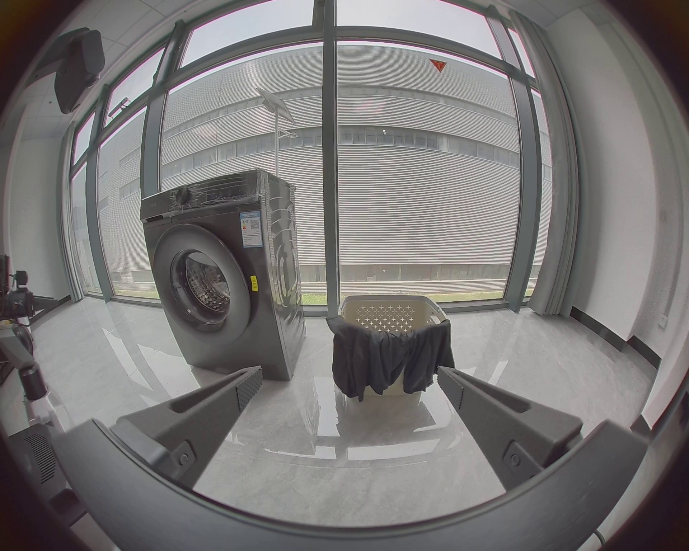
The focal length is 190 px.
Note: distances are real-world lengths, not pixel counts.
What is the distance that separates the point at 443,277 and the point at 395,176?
0.78m

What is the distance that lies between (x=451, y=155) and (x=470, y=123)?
308mm

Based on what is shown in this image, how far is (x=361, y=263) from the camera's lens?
1236mm

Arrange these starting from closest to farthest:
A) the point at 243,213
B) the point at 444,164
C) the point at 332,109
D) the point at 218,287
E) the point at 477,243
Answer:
1. the point at 243,213
2. the point at 218,287
3. the point at 332,109
4. the point at 444,164
5. the point at 477,243

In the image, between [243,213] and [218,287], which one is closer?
[243,213]

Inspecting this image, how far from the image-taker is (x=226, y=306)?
68.3 cm

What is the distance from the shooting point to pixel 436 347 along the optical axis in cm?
53.6

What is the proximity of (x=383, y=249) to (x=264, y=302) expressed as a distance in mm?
843

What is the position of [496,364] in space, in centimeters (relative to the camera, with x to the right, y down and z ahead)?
(78.1, 46.0, 73.4)

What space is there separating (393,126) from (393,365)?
4.148 ft

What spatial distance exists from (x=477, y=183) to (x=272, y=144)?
1.39m

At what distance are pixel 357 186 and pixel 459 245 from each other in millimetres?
813

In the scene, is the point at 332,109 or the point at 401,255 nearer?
the point at 332,109

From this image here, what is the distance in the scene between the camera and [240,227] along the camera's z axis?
51.5cm

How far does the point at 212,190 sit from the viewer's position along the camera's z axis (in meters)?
0.47

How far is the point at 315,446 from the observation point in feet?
1.55

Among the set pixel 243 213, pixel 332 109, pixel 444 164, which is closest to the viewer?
pixel 243 213

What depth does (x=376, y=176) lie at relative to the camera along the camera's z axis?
3.453 ft

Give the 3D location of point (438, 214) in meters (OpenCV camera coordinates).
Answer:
(0.617, -0.402, 1.122)

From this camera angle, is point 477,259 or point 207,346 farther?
point 477,259

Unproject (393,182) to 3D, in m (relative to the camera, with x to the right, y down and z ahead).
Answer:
(0.302, -0.577, 1.063)

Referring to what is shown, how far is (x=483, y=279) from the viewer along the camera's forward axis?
1273 millimetres

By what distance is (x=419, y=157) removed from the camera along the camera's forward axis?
1.00 metres
